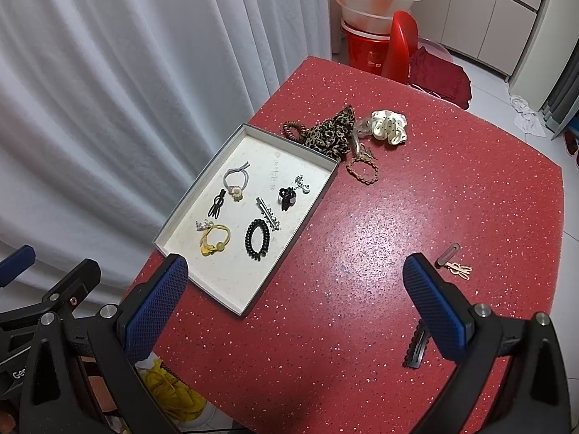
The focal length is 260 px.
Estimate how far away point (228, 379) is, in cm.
30.3
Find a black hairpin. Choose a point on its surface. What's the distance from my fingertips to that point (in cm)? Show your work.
Where the fingertips would meet: at (296, 253), depth ≈ 12.9 cm
Black hairpin: at (214, 210), depth ≈ 44.2 cm
Ahead = object depth − fingertip depth = 44.2 − 12.9 = 31.3 cm
Right of the fingertips ≈ -14.4 cm
Down from the fingertips ≈ 1.2 cm
Straight-line distance = √(ahead² + right² + down²) = √(31.3² + (-14.4)² + 1.2²) = 34.5 cm
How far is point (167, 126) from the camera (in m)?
0.597
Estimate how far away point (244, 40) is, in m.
0.627
